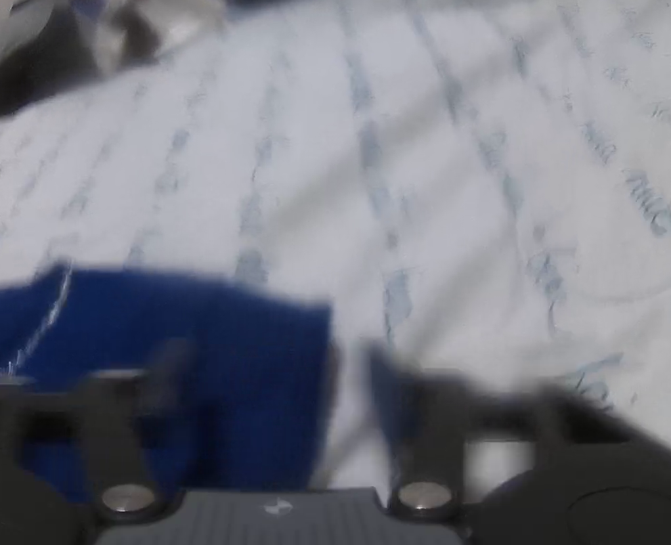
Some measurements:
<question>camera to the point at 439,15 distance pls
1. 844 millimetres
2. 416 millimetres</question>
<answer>2.</answer>
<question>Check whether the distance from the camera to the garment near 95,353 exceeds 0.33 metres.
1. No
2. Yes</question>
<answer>1.</answer>
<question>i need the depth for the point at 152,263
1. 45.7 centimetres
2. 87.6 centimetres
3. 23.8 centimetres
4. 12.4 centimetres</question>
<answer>3.</answer>
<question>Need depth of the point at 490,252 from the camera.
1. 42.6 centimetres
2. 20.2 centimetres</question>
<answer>2.</answer>
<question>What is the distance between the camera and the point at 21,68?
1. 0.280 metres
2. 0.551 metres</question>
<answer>2.</answer>
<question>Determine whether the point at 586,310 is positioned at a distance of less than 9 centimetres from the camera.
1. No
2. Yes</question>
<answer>1.</answer>
